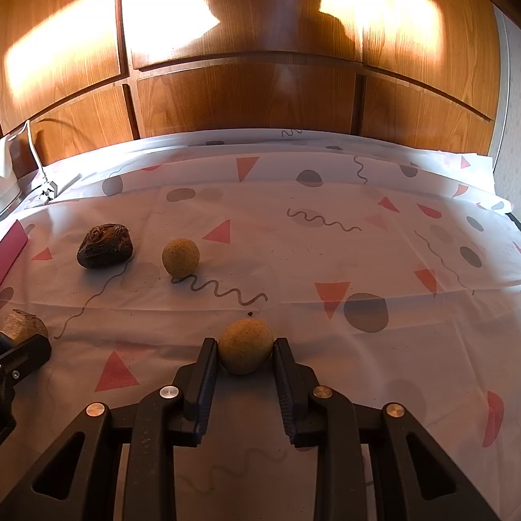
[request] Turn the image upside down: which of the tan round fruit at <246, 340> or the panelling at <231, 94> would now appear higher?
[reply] the tan round fruit
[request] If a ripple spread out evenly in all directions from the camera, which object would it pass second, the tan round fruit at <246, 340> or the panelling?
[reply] the panelling
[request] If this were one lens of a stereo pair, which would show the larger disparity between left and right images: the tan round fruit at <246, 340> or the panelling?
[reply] the tan round fruit
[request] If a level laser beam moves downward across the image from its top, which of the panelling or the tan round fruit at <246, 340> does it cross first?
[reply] the panelling
